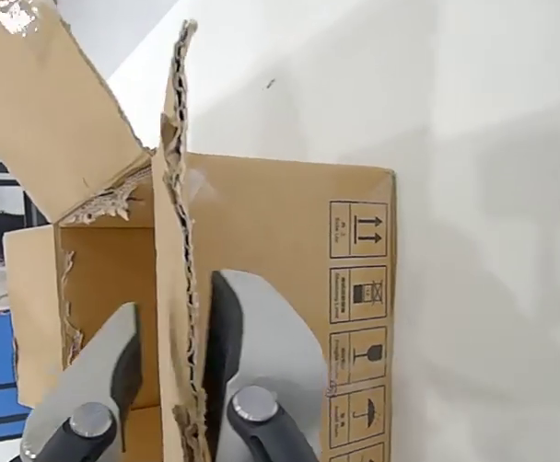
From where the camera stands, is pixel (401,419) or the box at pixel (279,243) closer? the box at pixel (279,243)
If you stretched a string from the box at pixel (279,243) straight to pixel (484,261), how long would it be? approximately 10.9 cm
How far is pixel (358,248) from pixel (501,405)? approximately 11.1 cm
